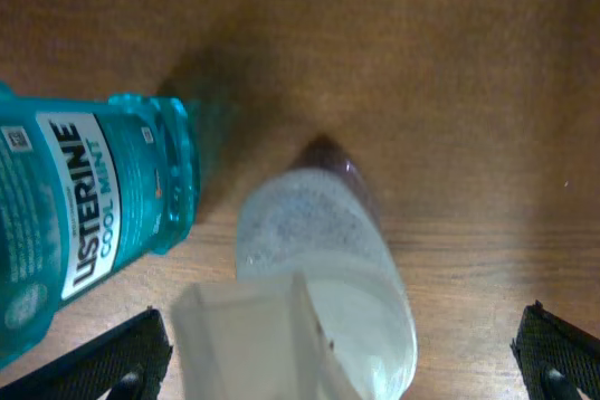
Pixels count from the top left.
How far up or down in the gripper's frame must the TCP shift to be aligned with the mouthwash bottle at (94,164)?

Up by 31 mm

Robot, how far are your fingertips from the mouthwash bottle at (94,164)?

Approximately 95 mm

